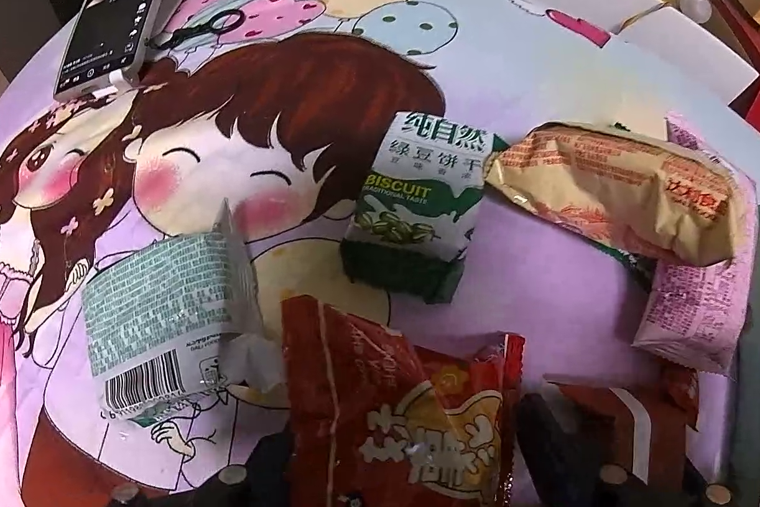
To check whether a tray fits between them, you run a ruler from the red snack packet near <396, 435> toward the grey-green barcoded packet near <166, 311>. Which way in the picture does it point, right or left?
left
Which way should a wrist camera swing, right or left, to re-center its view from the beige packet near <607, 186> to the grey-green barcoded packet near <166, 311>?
left
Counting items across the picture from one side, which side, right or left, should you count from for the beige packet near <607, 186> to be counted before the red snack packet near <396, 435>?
right
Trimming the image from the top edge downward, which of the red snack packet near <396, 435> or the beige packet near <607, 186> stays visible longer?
the red snack packet
